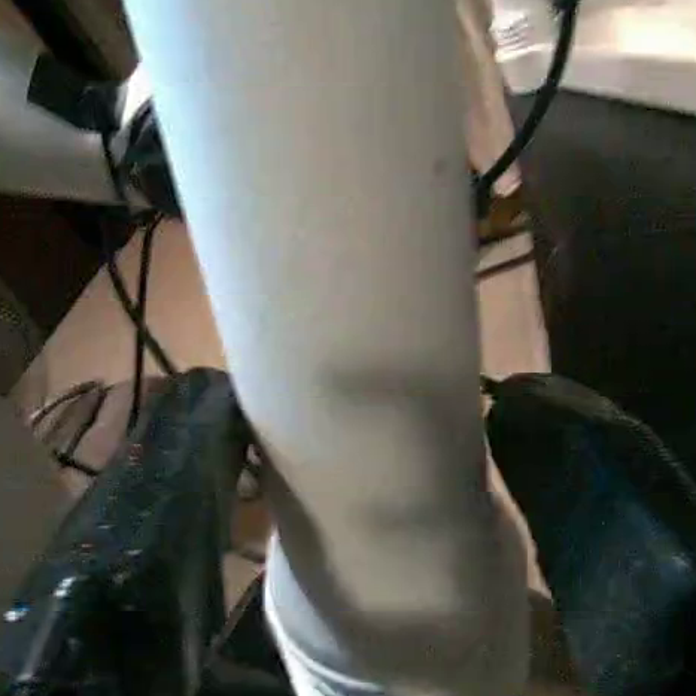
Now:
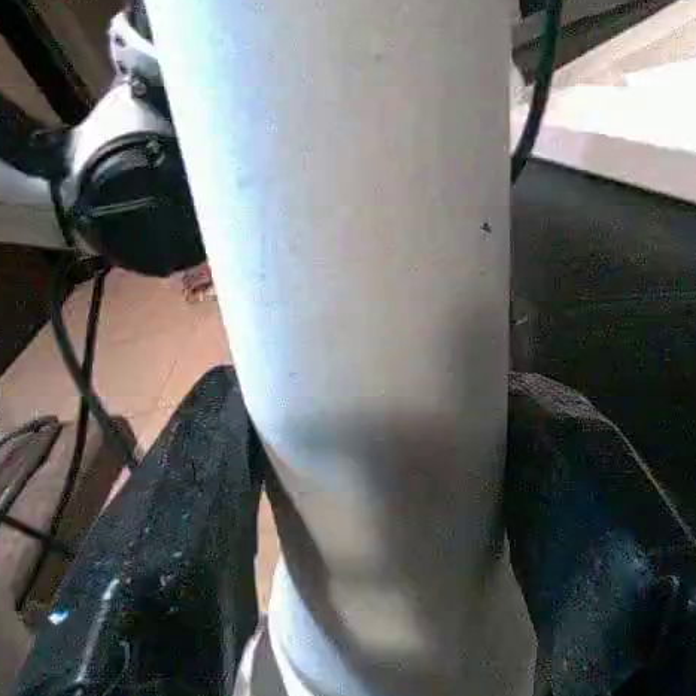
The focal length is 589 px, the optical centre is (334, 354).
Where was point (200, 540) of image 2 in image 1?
on the gripper
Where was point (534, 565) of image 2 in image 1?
on the gripper
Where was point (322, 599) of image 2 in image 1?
on the gripper
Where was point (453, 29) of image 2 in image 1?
out of view
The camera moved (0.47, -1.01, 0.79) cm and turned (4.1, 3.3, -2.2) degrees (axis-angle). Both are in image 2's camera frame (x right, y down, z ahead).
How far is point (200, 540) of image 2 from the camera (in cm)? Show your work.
Match in image 1: it moves with the camera, so can't triangulate
Depth ≈ 6.6 cm
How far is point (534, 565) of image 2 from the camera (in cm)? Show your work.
Match in image 1: it moves with the camera, so can't triangulate
Depth ≈ 8.3 cm
